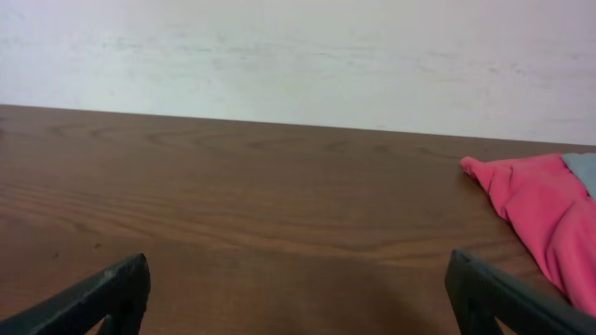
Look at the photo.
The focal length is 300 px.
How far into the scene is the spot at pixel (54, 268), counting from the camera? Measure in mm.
Approximately 295 mm.
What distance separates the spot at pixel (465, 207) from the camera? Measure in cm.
Estimated at 39.5 cm.
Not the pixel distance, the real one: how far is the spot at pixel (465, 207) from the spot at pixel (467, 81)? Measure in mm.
About 263 mm, straight-line.
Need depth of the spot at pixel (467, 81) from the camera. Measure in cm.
Roughly 53.5 cm from the viewpoint.
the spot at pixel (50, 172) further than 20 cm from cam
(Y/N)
Y
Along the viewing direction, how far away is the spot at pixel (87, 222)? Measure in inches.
13.9 in, roughly.
